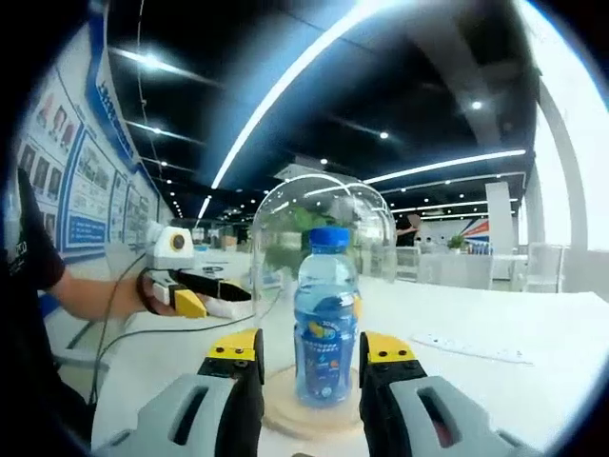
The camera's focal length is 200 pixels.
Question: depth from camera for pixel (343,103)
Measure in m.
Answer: 2.322m.

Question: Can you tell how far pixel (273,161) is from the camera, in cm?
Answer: It's about 398.7cm away.

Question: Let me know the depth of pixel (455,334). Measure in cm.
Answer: Maybe 33.3cm.

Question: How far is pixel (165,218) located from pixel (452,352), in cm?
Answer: Looks like 642.2cm.

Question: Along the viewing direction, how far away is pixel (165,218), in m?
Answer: Its depth is about 4.723m.

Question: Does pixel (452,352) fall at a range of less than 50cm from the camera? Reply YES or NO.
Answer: YES.

